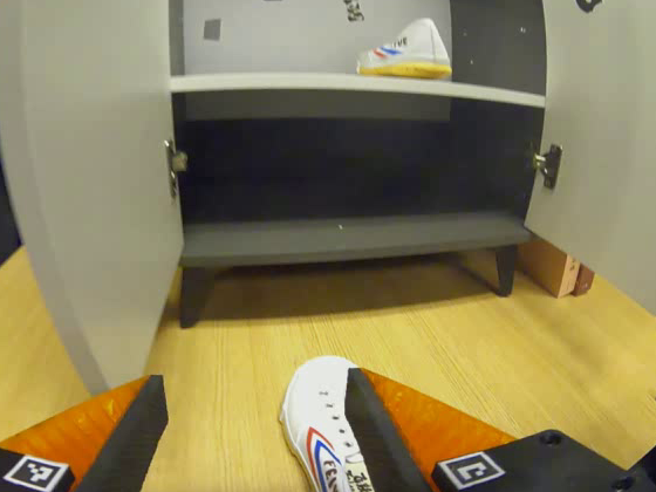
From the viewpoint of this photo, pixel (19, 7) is 62mm away.
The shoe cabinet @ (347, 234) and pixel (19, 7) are 380mm apart.
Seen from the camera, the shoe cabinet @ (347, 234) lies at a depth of 418mm.
